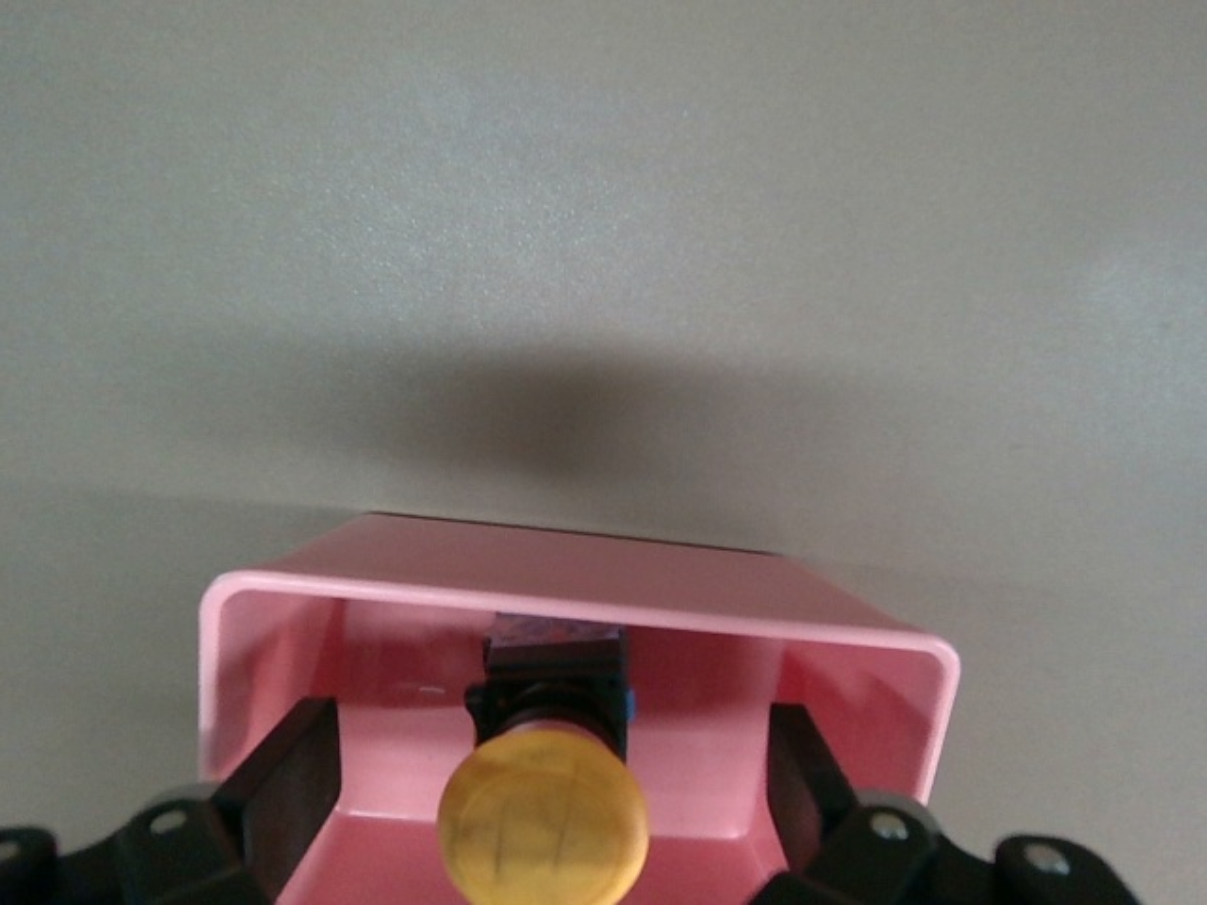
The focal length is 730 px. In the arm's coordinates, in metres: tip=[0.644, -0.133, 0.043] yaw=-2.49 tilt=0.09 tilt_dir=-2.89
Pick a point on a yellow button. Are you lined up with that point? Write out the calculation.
Yellow button: at (542, 809)
Where the gripper would land: (560, 721)
Error right in the picture: about -0.005 m
Error up in the picture: about 0.004 m
Picture right, in the arm's axes = (cos(yaw), sin(yaw)) = (cos(-2.49), sin(-2.49)) = (-0.795, -0.606)
Picture up, in the arm's axes = (-sin(yaw), cos(yaw)) = (0.606, -0.795)
Move = error right * picture right + error up * picture up = -0.005 * (-0.795, -0.606) + 0.004 * (0.606, -0.795) = (0.006, 0.000) m
Target = tip + move = (0.644, -0.133) + (0.006, 0.000) = (0.650, -0.133) m
Length of the move = sqrt(0.006^2 + 0.000^2) = 0.006 m
Lined up (within 0.02 m)? 0.006 < 0.02, so yes
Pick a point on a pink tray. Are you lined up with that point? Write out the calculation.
Pink tray: at (370, 617)
Where the gripper would land: (560, 721)
Error right in the picture: about -0.051 m
Error up in the picture: about 0.010 m
Picture right, in the arm's axes = (cos(yaw), sin(yaw)) = (cos(-2.49), sin(-2.49)) = (-0.795, -0.606)
Picture up, in the arm's axes = (-sin(yaw), cos(yaw)) = (0.606, -0.795)
Move = error right * picture right + error up * picture up = -0.051 * (-0.795, -0.606) + 0.010 * (0.606, -0.795) = (0.047, 0.023) m
Target = tip + move = (0.644, -0.133) + (0.047, 0.023) = (0.691, -0.110) m
Length of the move = sqrt(0.047^2 + 0.023^2) = 0.052 m
Lined up (within 0.02 m)? 0.052 >= 0.02, so no
